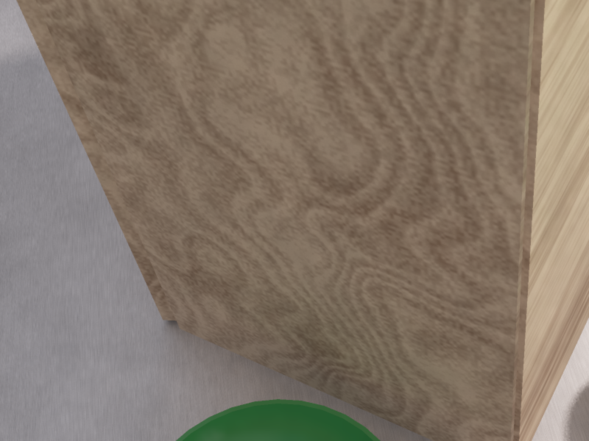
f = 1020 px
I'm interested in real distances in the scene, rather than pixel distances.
The segment joining point x=263, y=101 and point x=243, y=346 has a length of 270 millimeters.
Looking at point x=243, y=346 and point x=358, y=140, the camera sits closer to point x=358, y=140.
Point x=540, y=406 appears at a camera distance of 616 millimeters.
In terms of distance to the camera, between point x=554, y=260 and point x=355, y=373 the larger belongs to point x=355, y=373.
Out of point x=263, y=101 and point x=134, y=121, closest to the camera is point x=263, y=101.
